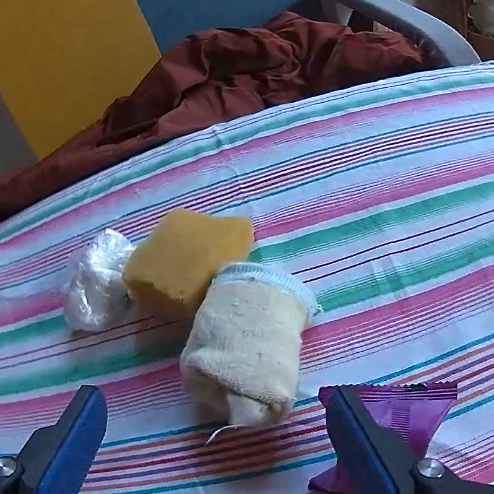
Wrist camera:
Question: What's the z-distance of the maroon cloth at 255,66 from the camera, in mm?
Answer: Its depth is about 455 millimeters.

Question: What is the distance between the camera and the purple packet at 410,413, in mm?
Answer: Maybe 128 millimeters.

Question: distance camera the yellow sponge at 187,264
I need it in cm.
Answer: 20.0 centimeters, roughly.

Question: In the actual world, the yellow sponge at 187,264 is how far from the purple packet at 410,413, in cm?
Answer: 13.0 centimeters

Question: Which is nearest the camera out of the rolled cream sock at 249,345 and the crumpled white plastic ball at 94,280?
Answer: The rolled cream sock is in front.

